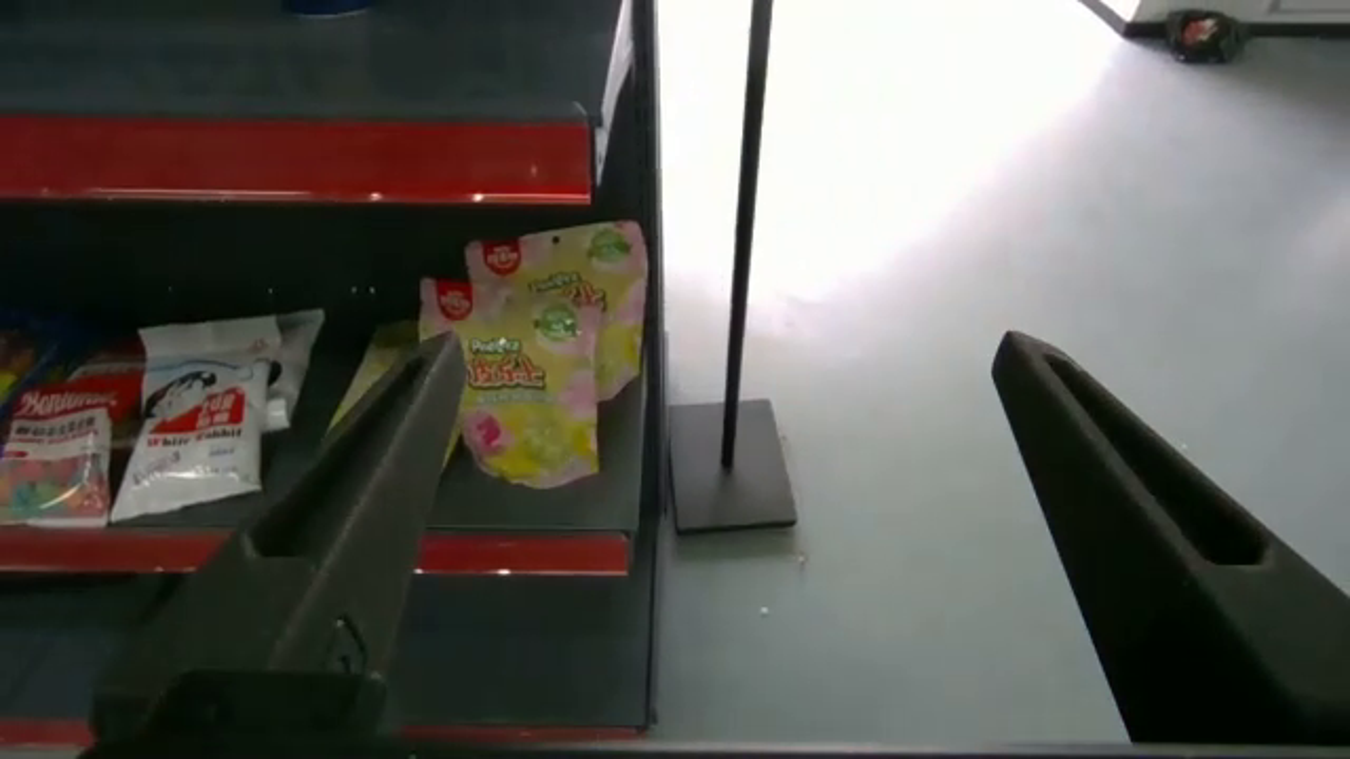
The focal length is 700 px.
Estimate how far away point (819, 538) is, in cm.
127.2
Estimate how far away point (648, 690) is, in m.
0.96
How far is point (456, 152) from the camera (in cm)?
36.1
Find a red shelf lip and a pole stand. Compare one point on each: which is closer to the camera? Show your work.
Red shelf lip: pixel (72, 157), depth ≈ 36.4 cm
Pole stand: pixel (728, 498), depth ≈ 128.1 cm
Depths: 36.4 < 128.1
Closer: red shelf lip
